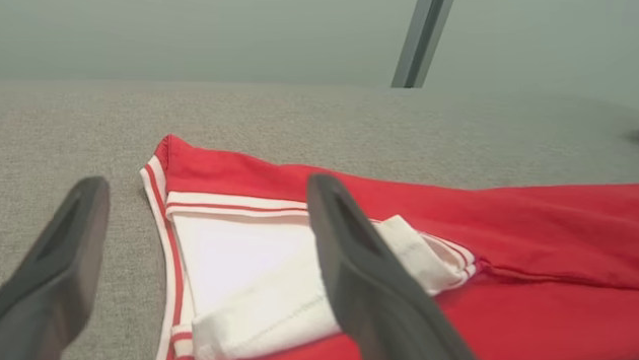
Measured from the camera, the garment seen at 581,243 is three hundred thirty-five millimetres away.
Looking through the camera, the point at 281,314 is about two hundred twenty-six millimetres away.
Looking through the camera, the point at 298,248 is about two hundred seventy-five millimetres away.
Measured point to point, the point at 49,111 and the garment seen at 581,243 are three hundred seventy-nine millimetres apart.
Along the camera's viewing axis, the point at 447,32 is nine hundred fourteen millimetres out.
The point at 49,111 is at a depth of three hundred sixty-nine millimetres.
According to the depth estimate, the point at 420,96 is five hundred forty-five millimetres from the camera.
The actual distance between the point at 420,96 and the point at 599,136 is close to one hundred seventy-two millimetres.
